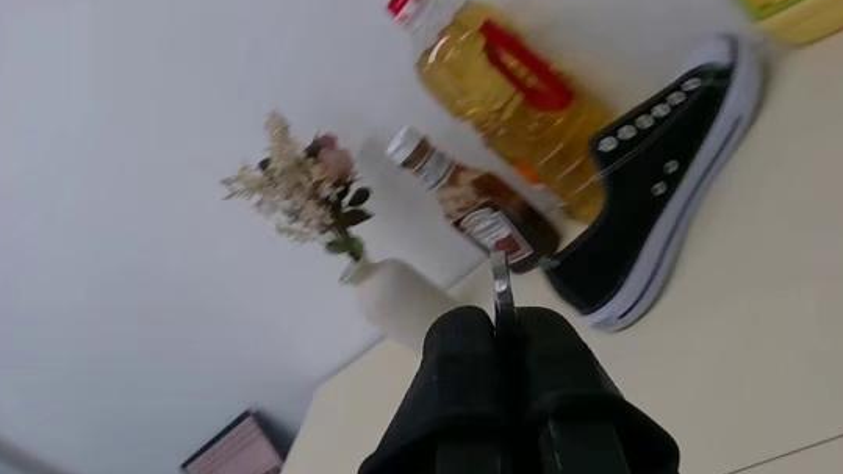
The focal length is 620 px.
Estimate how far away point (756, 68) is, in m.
0.49
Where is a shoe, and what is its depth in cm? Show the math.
Location: (662, 157)
Opposite edges: (591, 141), (700, 199)
Apparent size = sqrt((700 - 591)^2 + (199 - 141)^2) = 123 px
Actual size ≈ 9.5 cm
Depth = focal length * actual size / apparent size = 620 * 9.5 / 123 = 47.9 cm
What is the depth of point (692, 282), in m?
0.42
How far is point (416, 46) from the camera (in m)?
0.56
